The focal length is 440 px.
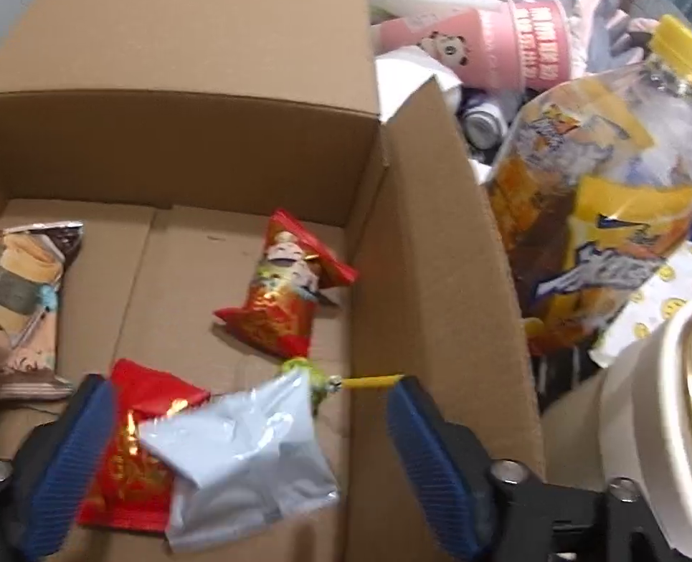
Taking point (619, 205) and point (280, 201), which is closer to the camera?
point (619, 205)

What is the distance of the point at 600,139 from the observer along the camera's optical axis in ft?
0.469

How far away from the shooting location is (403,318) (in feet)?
0.535

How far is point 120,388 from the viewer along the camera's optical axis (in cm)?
17.5

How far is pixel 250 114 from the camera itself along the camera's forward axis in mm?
203

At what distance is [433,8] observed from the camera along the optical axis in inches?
11.83

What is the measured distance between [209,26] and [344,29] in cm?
7.8

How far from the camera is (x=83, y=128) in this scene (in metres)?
0.196

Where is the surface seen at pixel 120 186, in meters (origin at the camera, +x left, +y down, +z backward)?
(0.132, -0.057, -0.233)

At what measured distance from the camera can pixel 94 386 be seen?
0.295 ft

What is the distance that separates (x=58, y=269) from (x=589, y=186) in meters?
0.244

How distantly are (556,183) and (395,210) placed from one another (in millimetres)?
69

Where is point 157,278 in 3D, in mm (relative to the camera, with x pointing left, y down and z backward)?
(102, -1, -225)

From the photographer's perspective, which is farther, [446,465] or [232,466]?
[232,466]

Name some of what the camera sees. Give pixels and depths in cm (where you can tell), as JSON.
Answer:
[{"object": "open cardboard box", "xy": [176, 46], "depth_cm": 19.9}, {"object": "green lollipop", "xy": [319, 383]}, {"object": "pink cup", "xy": [498, 49], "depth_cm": 31.2}, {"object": "silver-white packet", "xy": [247, 462], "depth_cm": 15.2}, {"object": "red packet", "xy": [136, 454], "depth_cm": 15.4}, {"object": "yellow drink bottle", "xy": [613, 175], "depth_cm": 14.1}]

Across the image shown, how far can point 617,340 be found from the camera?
23.8 cm

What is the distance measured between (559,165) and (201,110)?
0.166 meters

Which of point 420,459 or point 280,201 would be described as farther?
point 280,201
